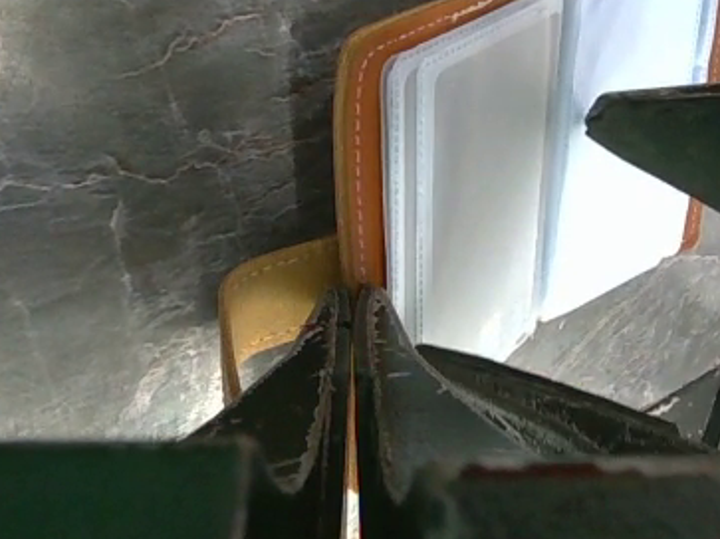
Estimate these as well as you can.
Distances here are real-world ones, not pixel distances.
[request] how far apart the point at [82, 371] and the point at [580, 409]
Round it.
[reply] 3 in
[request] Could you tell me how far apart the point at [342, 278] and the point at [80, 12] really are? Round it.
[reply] 3 in
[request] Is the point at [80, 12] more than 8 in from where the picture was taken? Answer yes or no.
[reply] no
